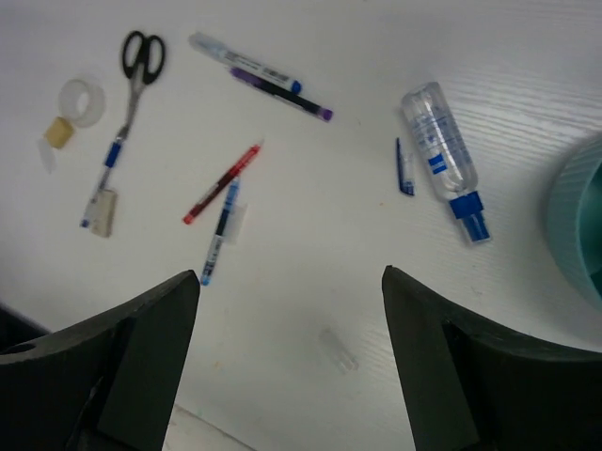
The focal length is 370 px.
Suppose each object is pasted where the other one was. Is the scissors now to the right or left of the blue cap at (467, 207)?
A. right
B. left

A.

With 12 o'clock as straight ahead, which is closer to the direction of the scissors for a viewer at the camera looking where it looks: 9 o'clock or 3 o'clock?
A. 3 o'clock
B. 9 o'clock

B.

If both were identical tools, which would look smaller to this wrist camera, the scissors or the blue cap at (467, 207)?
A. the scissors
B. the blue cap

A.

Suppose a radar at the camera lens pinged once. Would the echo off the blue cap at (467, 207) arrive before the echo off the scissors?
A. yes
B. no

A.

